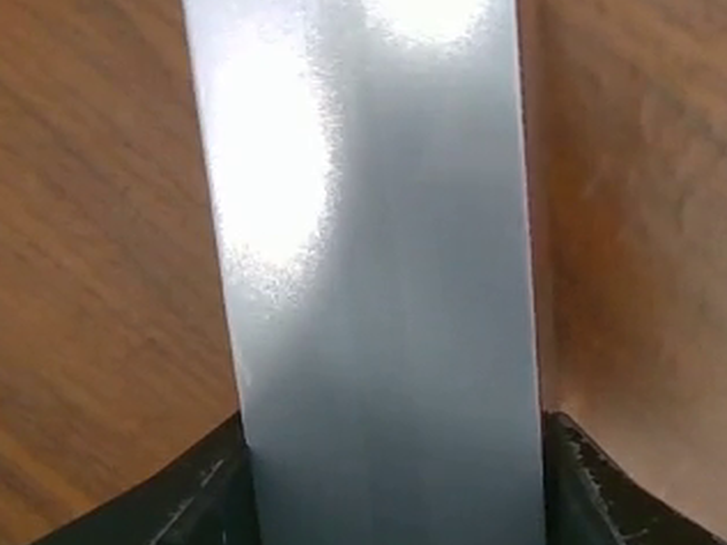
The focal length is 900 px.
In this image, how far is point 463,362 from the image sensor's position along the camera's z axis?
0.11 meters

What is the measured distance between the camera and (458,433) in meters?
0.12

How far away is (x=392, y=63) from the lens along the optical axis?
10.8 cm

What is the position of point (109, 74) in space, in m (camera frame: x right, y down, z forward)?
(-0.047, -0.037, 0.174)

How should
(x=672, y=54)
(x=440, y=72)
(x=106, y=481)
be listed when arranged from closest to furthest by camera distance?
(x=440, y=72), (x=672, y=54), (x=106, y=481)

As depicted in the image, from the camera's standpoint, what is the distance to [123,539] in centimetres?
9.2

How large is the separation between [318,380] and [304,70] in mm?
39

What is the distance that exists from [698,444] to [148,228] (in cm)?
11.4

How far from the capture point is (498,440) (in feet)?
0.38

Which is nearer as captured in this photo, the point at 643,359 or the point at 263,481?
the point at 263,481

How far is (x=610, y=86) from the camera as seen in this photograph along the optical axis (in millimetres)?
154

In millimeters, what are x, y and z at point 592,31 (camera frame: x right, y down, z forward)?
(40, -42, 152)

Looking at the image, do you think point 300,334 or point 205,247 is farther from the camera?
point 205,247

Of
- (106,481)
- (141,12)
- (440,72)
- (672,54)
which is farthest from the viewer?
(106,481)

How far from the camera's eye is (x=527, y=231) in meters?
0.11

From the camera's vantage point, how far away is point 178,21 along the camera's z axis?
0.17 metres

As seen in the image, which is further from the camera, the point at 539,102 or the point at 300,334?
the point at 539,102

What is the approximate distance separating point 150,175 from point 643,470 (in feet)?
0.36

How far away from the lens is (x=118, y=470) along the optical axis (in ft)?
0.64

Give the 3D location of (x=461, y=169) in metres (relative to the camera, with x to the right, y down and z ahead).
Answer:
(0.012, -0.013, 0.109)

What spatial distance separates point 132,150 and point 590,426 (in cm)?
10.2

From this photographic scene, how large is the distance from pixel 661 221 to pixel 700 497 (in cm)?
5.5
